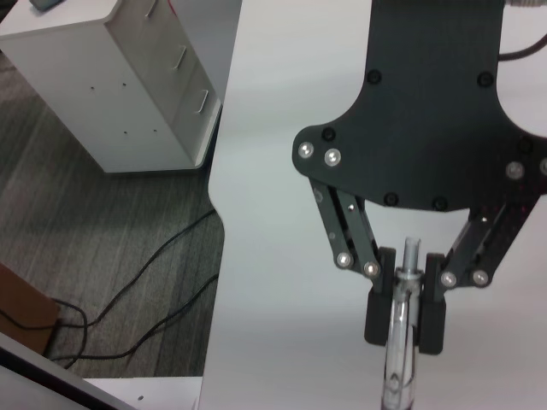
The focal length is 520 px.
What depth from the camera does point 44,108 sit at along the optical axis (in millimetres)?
1867

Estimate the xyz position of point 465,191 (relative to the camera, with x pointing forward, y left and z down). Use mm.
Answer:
(158, -57, -4)

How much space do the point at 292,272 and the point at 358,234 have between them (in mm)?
224

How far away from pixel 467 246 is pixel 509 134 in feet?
0.129

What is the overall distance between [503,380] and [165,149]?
115.8 centimetres

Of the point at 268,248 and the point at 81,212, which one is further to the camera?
the point at 81,212

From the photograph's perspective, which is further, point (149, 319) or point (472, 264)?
point (149, 319)

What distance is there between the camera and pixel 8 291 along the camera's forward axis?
1.151 metres

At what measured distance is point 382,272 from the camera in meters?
0.182

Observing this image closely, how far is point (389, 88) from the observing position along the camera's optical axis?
156 millimetres

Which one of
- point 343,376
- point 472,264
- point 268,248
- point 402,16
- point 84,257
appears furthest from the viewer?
point 84,257

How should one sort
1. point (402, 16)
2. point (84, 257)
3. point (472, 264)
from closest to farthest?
point (402, 16) < point (472, 264) < point (84, 257)

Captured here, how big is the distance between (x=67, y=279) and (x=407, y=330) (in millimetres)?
1334

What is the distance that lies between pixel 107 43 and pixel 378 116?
104.2 centimetres

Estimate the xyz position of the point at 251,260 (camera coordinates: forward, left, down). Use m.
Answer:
(0.416, 0.022, 0.044)

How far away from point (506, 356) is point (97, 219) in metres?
1.312

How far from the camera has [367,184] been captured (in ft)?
0.546

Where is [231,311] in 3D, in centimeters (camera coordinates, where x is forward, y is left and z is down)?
(39.4, 3.7, 8.0)

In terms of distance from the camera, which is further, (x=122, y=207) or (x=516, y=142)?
(x=122, y=207)

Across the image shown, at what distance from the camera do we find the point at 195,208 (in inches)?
54.28

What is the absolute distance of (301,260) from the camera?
402 millimetres

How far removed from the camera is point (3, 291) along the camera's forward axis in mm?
1140

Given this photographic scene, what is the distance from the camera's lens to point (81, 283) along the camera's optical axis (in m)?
1.343
